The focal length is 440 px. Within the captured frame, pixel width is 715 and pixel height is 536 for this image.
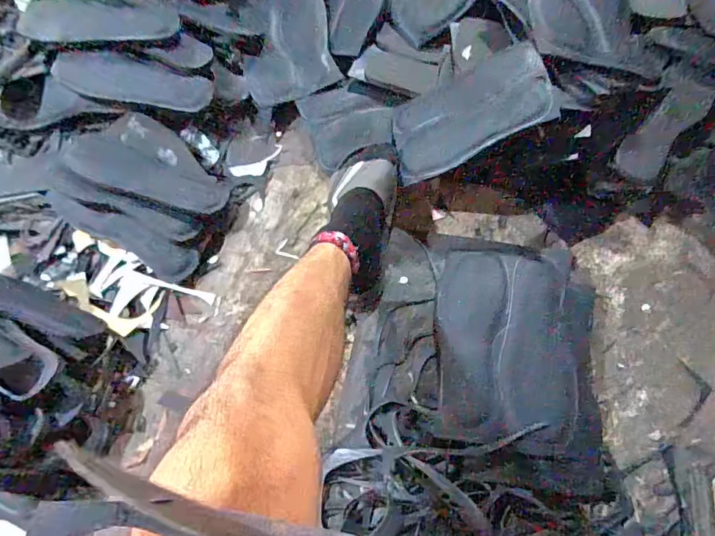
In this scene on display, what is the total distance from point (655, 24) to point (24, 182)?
3.387 ft

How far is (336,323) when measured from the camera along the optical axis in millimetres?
415

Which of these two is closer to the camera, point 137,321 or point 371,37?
point 137,321

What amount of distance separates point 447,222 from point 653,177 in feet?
1.05

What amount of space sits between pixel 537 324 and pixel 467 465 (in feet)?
0.65

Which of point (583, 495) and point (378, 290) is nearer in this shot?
point (583, 495)

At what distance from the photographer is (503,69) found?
0.64 m

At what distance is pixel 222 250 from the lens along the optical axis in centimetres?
71.2

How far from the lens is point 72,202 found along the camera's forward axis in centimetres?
75.1

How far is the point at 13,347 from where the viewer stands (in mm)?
608

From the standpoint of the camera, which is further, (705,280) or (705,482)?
(705,280)

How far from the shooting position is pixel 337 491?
52.2cm

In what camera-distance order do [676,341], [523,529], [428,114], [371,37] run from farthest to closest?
1. [371,37]
2. [428,114]
3. [676,341]
4. [523,529]

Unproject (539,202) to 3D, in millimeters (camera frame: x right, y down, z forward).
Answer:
(277, -100, 648)

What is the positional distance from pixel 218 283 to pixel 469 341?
1.253ft

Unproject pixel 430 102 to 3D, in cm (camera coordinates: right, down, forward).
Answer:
(11.9, -26.5, 69.9)

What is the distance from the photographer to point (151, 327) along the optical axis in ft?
2.28

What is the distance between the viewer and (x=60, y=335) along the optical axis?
65.9cm

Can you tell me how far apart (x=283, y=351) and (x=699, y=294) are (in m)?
0.60

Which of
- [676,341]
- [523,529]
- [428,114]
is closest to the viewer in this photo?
[523,529]

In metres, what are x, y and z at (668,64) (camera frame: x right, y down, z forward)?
(0.484, -0.317, 0.642)

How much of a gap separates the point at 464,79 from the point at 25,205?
2.364ft

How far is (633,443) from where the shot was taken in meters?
0.52
